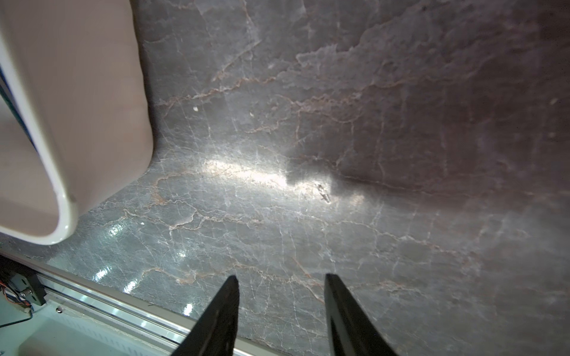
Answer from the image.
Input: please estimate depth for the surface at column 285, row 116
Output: 0.116 m.
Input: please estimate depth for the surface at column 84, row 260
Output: 0.245 m.
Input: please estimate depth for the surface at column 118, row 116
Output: 0.110 m.
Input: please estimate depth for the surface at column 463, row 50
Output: 0.087 m.
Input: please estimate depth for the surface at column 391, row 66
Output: 0.095 m.
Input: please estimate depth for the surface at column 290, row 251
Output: 0.155 m.
